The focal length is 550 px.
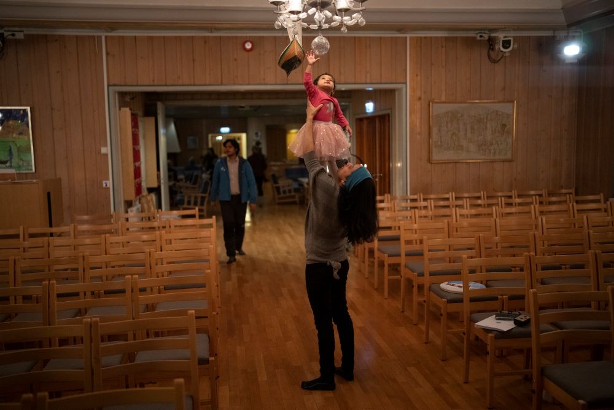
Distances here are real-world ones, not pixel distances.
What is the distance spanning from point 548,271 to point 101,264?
139 inches

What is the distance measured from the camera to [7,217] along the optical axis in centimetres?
670

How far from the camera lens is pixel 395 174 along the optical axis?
9125 millimetres

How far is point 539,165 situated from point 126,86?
6612 mm

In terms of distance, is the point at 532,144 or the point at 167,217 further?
the point at 532,144

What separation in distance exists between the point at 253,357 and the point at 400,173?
517cm

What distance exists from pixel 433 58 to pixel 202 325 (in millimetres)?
6475

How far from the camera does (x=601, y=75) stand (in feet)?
27.6

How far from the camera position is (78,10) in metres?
7.04

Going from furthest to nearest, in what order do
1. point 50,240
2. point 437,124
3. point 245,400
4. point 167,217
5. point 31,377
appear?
point 437,124, point 167,217, point 50,240, point 245,400, point 31,377

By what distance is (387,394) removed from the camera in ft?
12.3

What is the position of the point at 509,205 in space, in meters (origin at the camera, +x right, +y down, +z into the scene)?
(3.35, 0.00, 9.17)

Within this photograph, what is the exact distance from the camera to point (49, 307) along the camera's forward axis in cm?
325

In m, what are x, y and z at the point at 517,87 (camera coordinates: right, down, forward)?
(3.39, -1.89, 8.95)

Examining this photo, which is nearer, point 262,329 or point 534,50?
point 262,329

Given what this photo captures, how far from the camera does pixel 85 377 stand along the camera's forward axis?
2.57 meters

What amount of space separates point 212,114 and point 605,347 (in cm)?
1815

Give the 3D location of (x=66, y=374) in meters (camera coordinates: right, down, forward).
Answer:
(-1.12, 0.79, 2.57)

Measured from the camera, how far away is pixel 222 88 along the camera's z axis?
8.22 m

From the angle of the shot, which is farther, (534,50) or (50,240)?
(534,50)

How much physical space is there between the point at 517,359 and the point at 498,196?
16.0ft

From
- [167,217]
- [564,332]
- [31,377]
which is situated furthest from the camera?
[167,217]

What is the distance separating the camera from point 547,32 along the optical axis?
8.85m
